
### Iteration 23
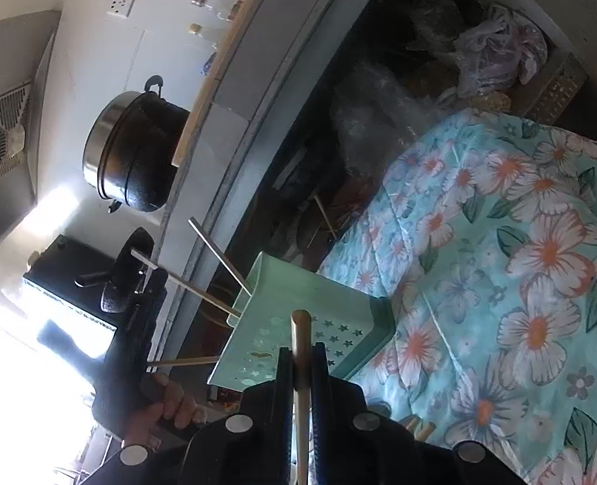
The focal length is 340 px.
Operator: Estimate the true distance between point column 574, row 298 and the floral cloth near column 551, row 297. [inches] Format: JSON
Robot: {"result_in": 0.7}
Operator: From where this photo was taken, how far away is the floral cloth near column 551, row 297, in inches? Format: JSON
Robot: {"result_in": 6.8}
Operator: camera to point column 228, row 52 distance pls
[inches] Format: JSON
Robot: {"result_in": 14.4}
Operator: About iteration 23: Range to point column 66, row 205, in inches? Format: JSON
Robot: {"result_in": 48.8}

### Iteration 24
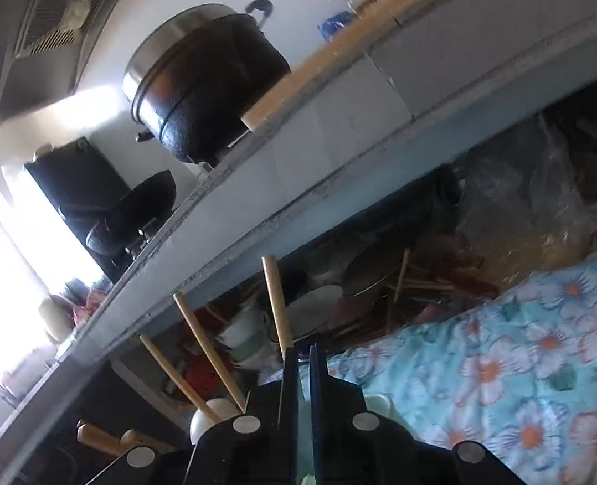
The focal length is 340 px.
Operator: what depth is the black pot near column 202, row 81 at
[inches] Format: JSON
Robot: {"result_in": 18.3}
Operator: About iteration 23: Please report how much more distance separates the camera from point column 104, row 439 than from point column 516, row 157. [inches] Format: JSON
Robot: {"result_in": 41.3}
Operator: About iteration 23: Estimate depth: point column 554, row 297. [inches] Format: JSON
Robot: {"result_in": 6.6}
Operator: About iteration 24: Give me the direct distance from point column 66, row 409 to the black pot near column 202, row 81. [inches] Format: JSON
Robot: {"result_in": 42.6}
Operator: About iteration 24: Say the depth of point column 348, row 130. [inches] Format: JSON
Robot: {"result_in": 9.4}
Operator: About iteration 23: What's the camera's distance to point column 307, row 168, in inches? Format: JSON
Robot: {"result_in": 35.5}
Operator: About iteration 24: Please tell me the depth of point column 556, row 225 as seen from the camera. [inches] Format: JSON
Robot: {"result_in": 14.0}
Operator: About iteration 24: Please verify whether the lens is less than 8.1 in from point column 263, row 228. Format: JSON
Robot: {"result": false}
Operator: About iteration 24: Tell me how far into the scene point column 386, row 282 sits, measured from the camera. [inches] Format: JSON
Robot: {"result_in": 22.8}
